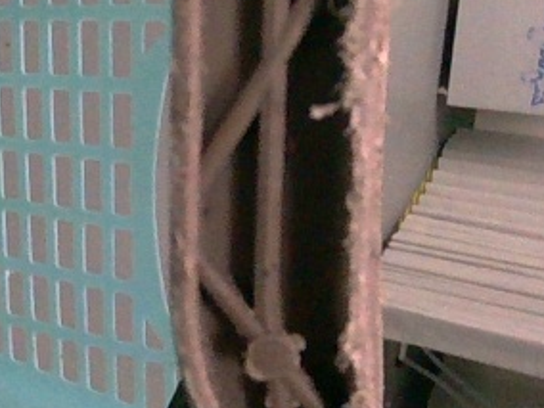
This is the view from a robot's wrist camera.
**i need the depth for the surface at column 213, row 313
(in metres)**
Roughly 0.073 metres.

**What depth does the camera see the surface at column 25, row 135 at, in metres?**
0.307 metres, roughly.

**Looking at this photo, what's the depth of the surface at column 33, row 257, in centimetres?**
Around 32.1 centimetres.

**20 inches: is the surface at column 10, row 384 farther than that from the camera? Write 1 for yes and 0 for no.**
0

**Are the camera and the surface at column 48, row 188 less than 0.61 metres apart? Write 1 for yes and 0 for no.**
1

